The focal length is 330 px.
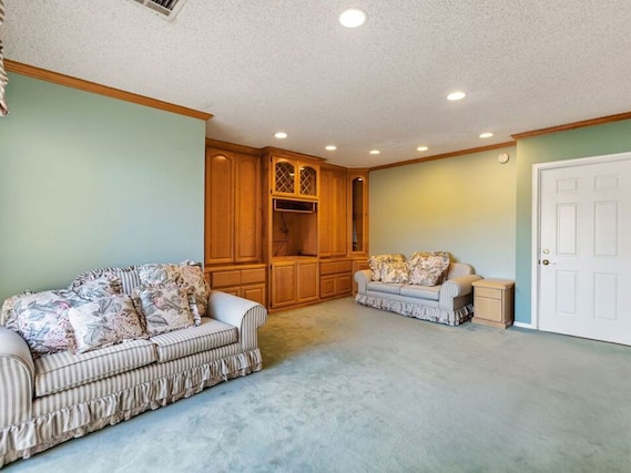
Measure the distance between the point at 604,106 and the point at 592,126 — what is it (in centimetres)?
45

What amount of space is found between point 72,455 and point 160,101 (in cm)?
282

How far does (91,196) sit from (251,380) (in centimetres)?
206

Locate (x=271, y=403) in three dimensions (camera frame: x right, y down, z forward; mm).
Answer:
(-308, 1179, 2362)

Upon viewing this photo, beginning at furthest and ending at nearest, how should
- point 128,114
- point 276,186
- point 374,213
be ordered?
point 374,213 → point 276,186 → point 128,114

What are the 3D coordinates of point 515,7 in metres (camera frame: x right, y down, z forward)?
(1.10, -1.26, 1.79)

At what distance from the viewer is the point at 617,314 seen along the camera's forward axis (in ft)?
11.1

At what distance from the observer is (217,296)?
3178 millimetres

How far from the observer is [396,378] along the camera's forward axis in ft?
8.90

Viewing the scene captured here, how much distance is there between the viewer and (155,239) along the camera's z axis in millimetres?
3284

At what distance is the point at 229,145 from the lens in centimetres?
476

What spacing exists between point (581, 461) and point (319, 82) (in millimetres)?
3010

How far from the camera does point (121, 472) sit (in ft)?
5.69

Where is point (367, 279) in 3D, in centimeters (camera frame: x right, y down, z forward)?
(85, 70, 534)

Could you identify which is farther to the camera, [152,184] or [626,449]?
[152,184]

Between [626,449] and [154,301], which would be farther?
[154,301]

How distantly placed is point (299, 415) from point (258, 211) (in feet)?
11.1

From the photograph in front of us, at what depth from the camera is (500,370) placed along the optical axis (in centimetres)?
281

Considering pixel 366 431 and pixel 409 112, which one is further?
pixel 409 112

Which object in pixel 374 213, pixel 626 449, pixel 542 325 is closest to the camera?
pixel 626 449

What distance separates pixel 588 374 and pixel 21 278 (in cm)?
459

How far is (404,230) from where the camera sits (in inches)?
230

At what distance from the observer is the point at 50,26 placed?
2121mm
